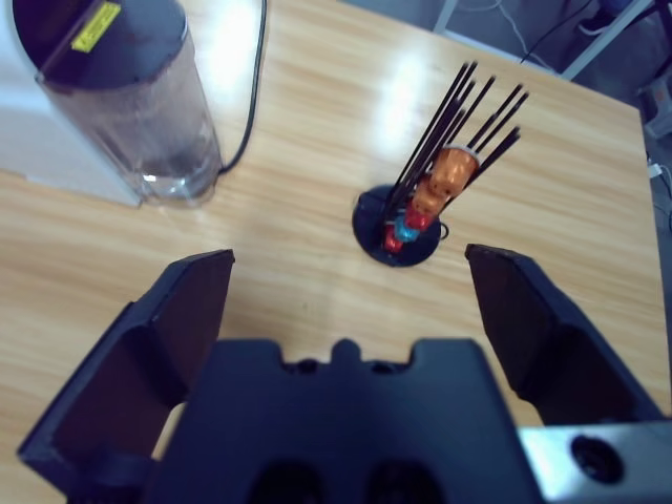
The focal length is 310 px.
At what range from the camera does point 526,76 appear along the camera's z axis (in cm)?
51.0

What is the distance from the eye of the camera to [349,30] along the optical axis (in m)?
0.472

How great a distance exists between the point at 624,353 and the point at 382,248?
341 millimetres

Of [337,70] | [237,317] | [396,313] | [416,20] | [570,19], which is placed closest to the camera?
[237,317]

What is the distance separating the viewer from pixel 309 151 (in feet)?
1.308

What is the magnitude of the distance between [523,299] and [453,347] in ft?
0.130

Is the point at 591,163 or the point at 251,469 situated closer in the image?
the point at 251,469

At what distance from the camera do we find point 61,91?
0.619 feet

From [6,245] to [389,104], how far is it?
478 millimetres

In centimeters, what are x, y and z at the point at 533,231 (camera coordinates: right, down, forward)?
(25.6, -4.8, 42.0)

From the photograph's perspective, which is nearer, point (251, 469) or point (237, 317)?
point (251, 469)

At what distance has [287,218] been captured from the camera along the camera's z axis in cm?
36.7

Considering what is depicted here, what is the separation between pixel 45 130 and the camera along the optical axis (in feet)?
0.739

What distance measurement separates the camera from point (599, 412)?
0.063m

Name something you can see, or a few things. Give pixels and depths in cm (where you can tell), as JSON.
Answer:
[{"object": "black cable", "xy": [253, 96]}, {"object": "capsule stand", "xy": [372, 223], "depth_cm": 37.4}]

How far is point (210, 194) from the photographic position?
0.354 metres

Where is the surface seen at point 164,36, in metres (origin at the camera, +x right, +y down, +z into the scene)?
(-0.122, -0.156, 0.207)

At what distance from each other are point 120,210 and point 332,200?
0.234 m
